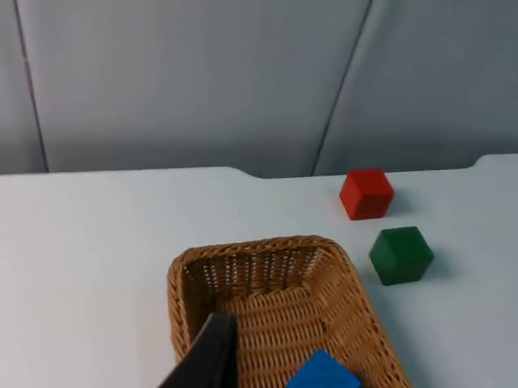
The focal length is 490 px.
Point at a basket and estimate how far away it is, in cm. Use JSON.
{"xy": [276, 306], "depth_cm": 55.7}
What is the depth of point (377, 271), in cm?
62.1
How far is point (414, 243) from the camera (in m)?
0.599
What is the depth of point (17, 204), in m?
0.622
